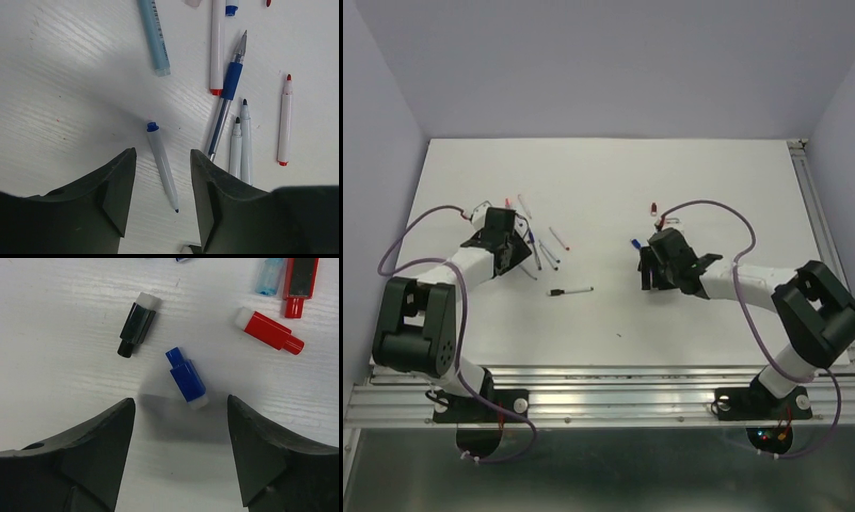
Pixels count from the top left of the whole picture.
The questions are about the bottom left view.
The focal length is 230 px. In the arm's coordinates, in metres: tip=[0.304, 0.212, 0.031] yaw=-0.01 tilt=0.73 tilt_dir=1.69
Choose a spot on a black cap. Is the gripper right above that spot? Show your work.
Black cap: at (136, 325)
Going straight down, the gripper lands at: (181, 400)
Offset right in the image ≈ -0.023 m
Offset up in the image ≈ 0.048 m
Image right, in the arm's axes = (cos(yaw), sin(yaw)) = (cos(-0.01), sin(-0.01)) = (1.000, -0.010)
Image up, in the arm's axes = (-sin(yaw), cos(yaw)) = (0.010, 1.000)
Move = offset right × image right + offset up × image up = -0.023 × (1.000, -0.010) + 0.048 × (0.010, 1.000) = (-0.023, 0.048) m
New position = tip + move = (0.304, 0.212) + (-0.023, 0.048) = (0.281, 0.260) m
Length of the move = √((-0.023)² + 0.048²) = 0.053 m
Lined up (within 0.02 m)? 0.053 ≥ 0.02, so no
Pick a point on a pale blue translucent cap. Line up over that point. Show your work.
Pale blue translucent cap: at (269, 273)
Going straight down, the gripper lands at: (181, 400)
Offset right in the image ≈ 0.051 m
Offset up in the image ≈ 0.075 m
Image right, in the arm's axes = (cos(yaw), sin(yaw)) = (cos(-0.01), sin(-0.01)) = (1.000, -0.010)
Image up, in the arm's axes = (-sin(yaw), cos(yaw)) = (0.010, 1.000)
Move = offset right × image right + offset up × image up = 0.051 × (1.000, -0.010) + 0.075 × (0.010, 1.000) = (0.052, 0.074) m
New position = tip + move = (0.304, 0.212) + (0.052, 0.074) = (0.356, 0.286) m
Length of the move = √(0.052² + 0.074²) = 0.090 m
Already lined up (within 0.02 m)? 0.090 ≥ 0.02, so no
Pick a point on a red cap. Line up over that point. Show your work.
Red cap: at (267, 330)
Going straight down, the gripper lands at: (181, 400)
Offset right in the image ≈ 0.051 m
Offset up in the image ≈ 0.044 m
Image right, in the arm's axes = (cos(yaw), sin(yaw)) = (cos(-0.01), sin(-0.01)) = (1.000, -0.010)
Image up, in the arm's axes = (-sin(yaw), cos(yaw)) = (0.010, 1.000)
Move = offset right × image right + offset up × image up = 0.051 × (1.000, -0.010) + 0.044 × (0.010, 1.000) = (0.051, 0.043) m
New position = tip + move = (0.304, 0.212) + (0.051, 0.043) = (0.355, 0.255) m
Length of the move = √(0.051² + 0.043²) = 0.067 m
Already lined up (within 0.02 m)? 0.067 ≥ 0.02, so no
